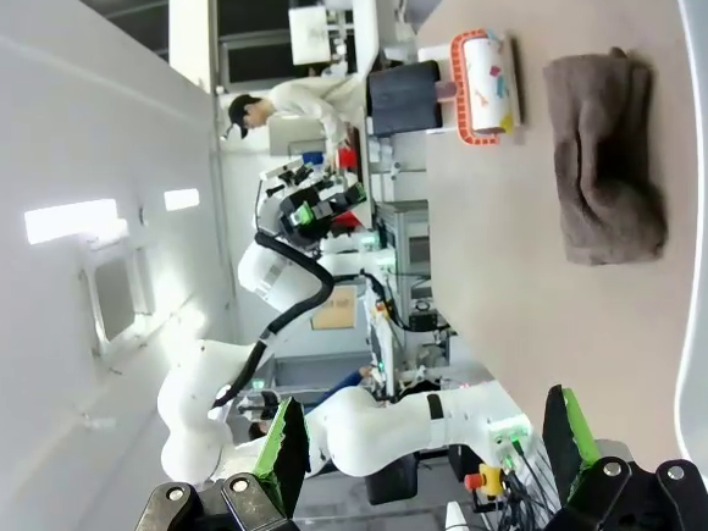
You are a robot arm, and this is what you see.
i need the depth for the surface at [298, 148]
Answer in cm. The surface at [298, 148] sits about 526.6 cm away.
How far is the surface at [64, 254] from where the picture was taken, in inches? Close to 85.9 in.
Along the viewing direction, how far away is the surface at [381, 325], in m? Around 2.543 m.
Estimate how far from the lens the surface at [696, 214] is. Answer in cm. Approximately 21.6 cm.
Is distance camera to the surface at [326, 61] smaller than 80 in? no
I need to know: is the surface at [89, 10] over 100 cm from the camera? yes
